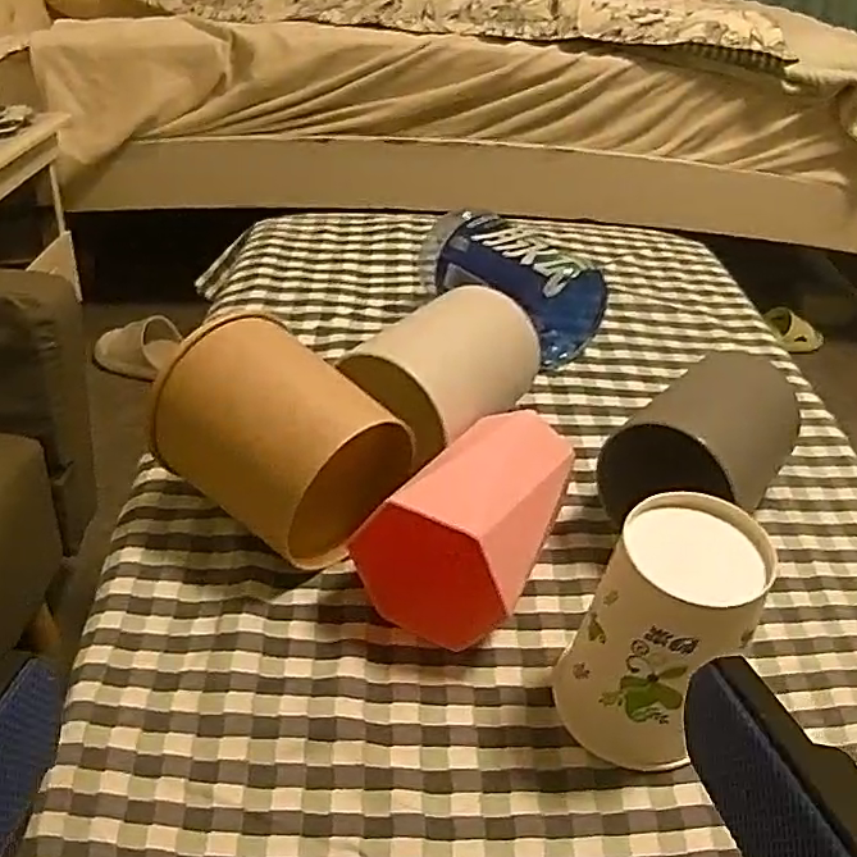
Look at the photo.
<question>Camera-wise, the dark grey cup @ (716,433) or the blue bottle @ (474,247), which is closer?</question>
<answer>the dark grey cup</answer>
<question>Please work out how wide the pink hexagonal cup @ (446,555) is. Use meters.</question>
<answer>about 0.056 meters</answer>
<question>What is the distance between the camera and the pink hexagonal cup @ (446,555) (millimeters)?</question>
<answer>about 277 millimeters</answer>
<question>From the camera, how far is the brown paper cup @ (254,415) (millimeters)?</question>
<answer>about 306 millimeters</answer>
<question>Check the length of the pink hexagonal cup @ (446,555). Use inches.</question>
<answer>about 4.2 inches</answer>
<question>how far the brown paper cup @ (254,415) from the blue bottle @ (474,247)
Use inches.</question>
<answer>about 8.7 inches</answer>
